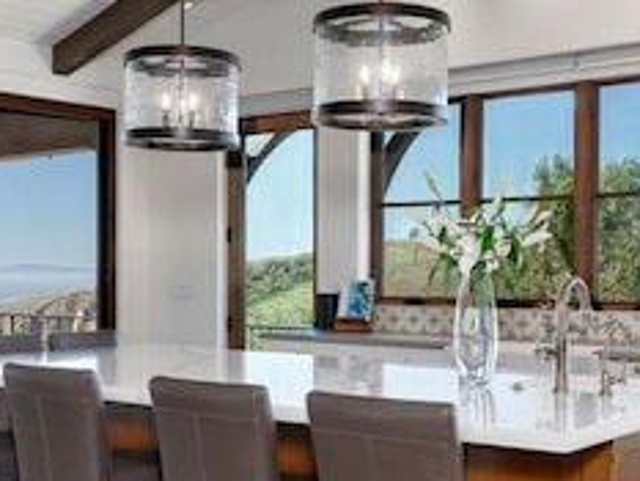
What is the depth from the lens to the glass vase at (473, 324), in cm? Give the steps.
Edge pixels: (476, 264), (475, 385)
Actual size parallel to the image plane: about 39.1 cm
Size in pixels = sqrt((476 - 475)^2 + (385 - 264)^2) = 121 px
Focal length: about 1050 px
Distance from the camera = focal length * actual size / size in pixels = 1050 * 39.1 / 121 = 339.3 cm
